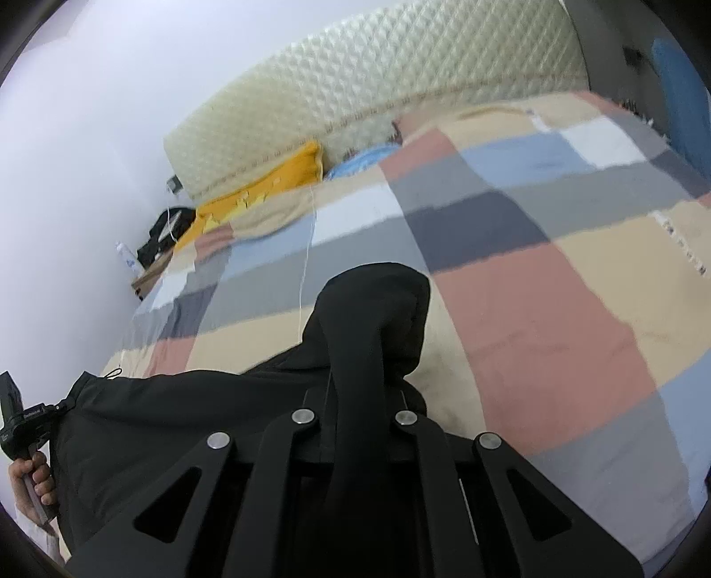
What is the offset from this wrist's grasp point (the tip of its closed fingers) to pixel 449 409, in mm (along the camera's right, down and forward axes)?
(83, 64, 84)

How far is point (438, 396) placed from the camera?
227mm

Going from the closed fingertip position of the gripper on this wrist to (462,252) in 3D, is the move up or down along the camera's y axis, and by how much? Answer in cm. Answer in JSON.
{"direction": "up", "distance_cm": 9.1}

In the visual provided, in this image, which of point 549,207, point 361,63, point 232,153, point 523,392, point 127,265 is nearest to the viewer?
point 523,392

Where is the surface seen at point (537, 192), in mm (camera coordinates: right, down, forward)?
(310, -169, 359)

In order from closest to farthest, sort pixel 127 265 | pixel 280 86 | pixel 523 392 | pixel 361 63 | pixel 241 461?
1. pixel 241 461
2. pixel 523 392
3. pixel 361 63
4. pixel 280 86
5. pixel 127 265

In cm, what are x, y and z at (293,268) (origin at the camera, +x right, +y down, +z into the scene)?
(-10.7, -4.6, 49.0)

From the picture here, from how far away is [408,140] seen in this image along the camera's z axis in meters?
0.63

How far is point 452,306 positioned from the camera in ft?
0.96

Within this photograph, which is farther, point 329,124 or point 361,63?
point 329,124

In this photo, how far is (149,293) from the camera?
811mm

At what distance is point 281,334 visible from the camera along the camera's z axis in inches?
14.89

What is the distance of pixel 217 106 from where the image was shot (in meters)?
0.78

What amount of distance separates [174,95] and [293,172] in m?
0.81

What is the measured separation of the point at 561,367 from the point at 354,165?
0.74 m

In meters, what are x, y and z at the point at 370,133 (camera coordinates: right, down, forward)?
(0.059, -0.539, 0.812)

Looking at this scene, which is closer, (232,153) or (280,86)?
(280,86)

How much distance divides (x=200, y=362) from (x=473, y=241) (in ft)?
1.58

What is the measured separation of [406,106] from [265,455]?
94.8 centimetres

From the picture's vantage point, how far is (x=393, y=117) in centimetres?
75.9

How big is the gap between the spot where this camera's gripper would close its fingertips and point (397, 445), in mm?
59

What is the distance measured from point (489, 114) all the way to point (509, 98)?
306 millimetres

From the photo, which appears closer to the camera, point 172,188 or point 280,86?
point 280,86

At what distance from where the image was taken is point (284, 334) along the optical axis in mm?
377

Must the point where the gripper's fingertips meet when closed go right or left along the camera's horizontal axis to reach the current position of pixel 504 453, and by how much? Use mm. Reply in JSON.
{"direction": "right", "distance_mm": 42}

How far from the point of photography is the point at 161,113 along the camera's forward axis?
84.3cm

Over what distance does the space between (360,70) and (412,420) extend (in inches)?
37.69
